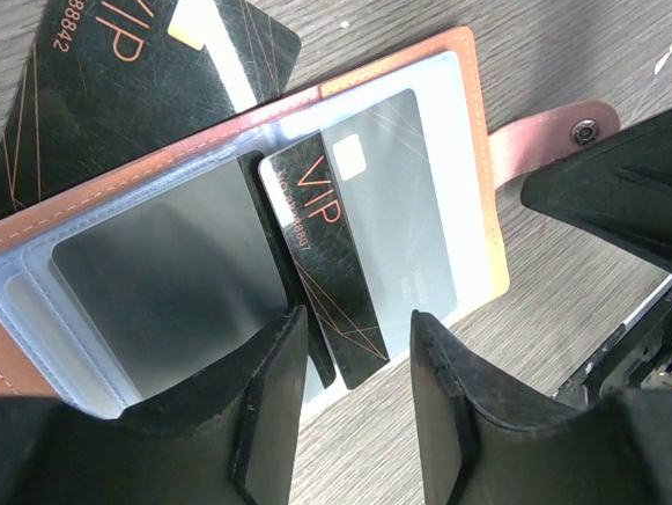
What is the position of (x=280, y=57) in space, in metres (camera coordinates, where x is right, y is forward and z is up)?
(-0.014, 0.131, 0.051)

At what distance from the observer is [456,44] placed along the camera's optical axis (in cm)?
15.7

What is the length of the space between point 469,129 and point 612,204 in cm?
5.7

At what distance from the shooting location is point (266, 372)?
0.094 meters

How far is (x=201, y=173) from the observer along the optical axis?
0.399 feet

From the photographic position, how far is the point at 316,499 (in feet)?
0.646

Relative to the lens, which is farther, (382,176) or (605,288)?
(605,288)

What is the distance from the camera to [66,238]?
110mm

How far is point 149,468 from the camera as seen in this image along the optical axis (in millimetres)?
49

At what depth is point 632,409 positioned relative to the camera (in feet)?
0.107

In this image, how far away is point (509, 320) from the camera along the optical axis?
9.12 inches

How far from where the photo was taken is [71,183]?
0.378 ft

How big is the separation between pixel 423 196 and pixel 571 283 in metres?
0.135

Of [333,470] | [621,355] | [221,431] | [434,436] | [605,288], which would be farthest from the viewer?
[621,355]

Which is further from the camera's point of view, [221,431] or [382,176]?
[382,176]

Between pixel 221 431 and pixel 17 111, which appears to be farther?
pixel 17 111

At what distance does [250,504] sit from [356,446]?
0.425ft

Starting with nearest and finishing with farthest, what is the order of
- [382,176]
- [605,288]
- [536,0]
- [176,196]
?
[176,196]
[382,176]
[536,0]
[605,288]

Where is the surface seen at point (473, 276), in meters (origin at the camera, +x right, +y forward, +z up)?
(0.052, 0.187, -0.009)

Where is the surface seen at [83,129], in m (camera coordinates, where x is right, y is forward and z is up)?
(-0.055, 0.113, 0.027)

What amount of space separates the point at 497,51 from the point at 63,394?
0.167 meters

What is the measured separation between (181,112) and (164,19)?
0.067 feet

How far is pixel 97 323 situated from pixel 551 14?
0.181 metres
